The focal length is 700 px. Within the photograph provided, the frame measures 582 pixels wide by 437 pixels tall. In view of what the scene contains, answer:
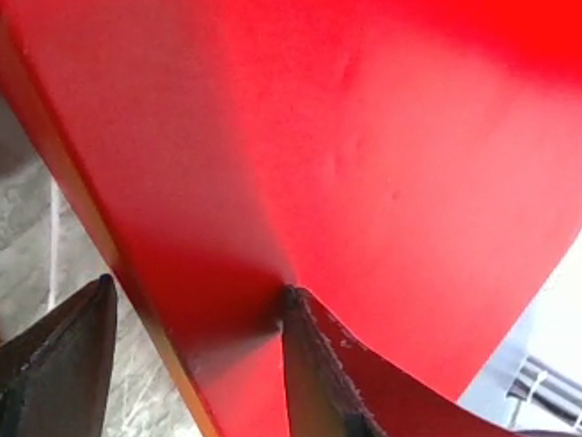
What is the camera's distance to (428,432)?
0.075 metres

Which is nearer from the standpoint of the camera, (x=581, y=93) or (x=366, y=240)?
(x=366, y=240)

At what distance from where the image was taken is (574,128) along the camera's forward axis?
0.244 meters

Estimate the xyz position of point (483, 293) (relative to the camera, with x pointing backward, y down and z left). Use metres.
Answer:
(-0.244, 0.026, -0.065)

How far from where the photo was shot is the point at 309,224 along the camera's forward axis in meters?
0.146

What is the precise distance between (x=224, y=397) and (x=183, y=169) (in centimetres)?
5.8

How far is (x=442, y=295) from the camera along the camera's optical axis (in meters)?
0.217

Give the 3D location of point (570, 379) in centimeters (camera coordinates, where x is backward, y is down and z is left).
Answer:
(-82.4, 18.4, -31.7)

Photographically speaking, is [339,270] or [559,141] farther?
[559,141]

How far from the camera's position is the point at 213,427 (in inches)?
5.94

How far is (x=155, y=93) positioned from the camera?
0.100 metres

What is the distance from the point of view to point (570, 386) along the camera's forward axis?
81.2 cm

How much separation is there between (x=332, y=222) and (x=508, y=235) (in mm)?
107

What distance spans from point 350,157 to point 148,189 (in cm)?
5.3

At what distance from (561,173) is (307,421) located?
181mm

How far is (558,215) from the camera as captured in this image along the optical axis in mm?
270

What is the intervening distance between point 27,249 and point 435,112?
10.8 cm

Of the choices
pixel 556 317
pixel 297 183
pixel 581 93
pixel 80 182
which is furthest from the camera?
pixel 556 317

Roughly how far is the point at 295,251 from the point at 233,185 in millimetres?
29

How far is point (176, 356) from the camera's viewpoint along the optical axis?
0.132 m

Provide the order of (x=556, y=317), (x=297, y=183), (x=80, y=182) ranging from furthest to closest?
(x=556, y=317) → (x=297, y=183) → (x=80, y=182)

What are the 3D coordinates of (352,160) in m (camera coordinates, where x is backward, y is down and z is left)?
(-0.148, -0.012, -0.013)

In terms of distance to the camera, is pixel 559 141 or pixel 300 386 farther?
pixel 559 141
